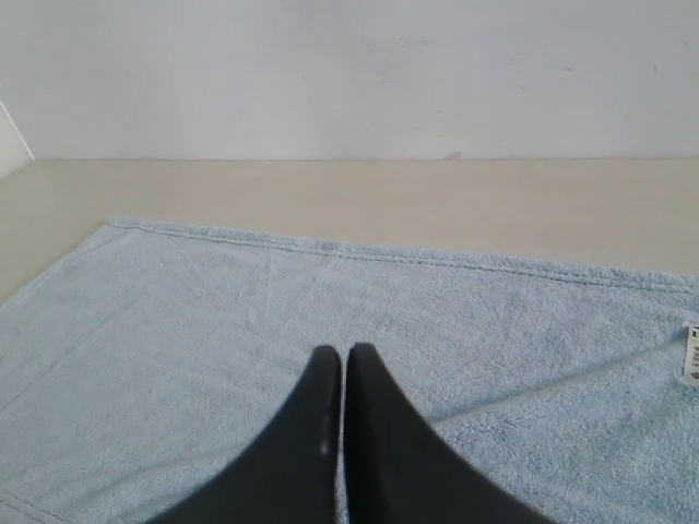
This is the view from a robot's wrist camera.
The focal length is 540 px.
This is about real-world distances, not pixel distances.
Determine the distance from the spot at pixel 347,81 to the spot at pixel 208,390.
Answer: 0.402 metres
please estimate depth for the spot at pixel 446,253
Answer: 0.530 metres
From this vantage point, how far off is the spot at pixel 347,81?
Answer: 0.665 metres
